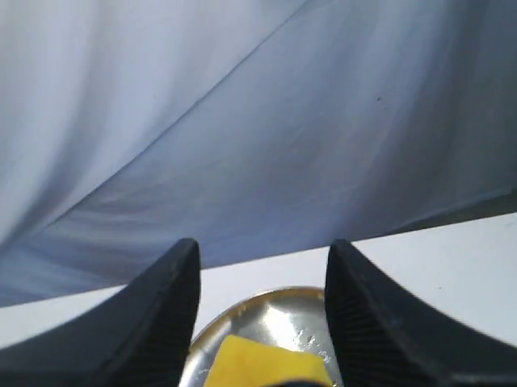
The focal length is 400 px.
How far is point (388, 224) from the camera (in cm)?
122.9
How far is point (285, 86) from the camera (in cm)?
95.1
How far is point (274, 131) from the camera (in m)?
1.02
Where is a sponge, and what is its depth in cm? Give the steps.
Pixel: (266, 361)
Endpoints: (214, 360), (323, 360)
Size in pixels = 323 - 214 = 109 px
Real size ~ 10.3 cm
Distance = focal length * real size / size in pixels = 400 * 10.3 / 109 = 37.8 cm
